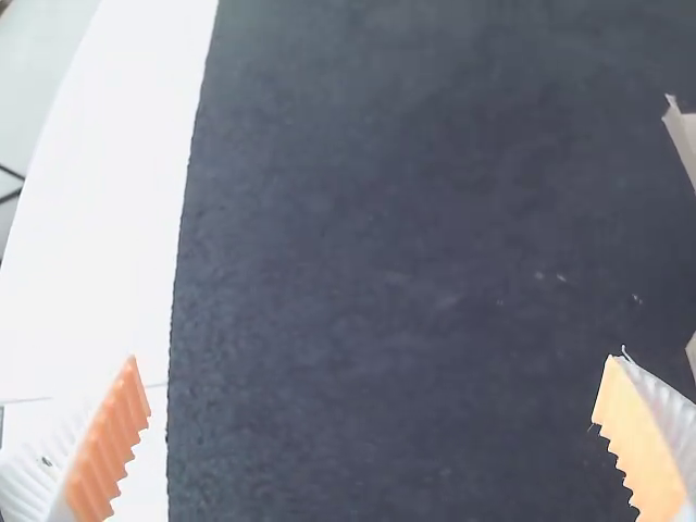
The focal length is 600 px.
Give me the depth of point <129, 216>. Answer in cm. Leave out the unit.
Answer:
55
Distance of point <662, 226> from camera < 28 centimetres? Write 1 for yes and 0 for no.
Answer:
0
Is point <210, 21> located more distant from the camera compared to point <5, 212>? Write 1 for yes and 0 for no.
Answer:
0
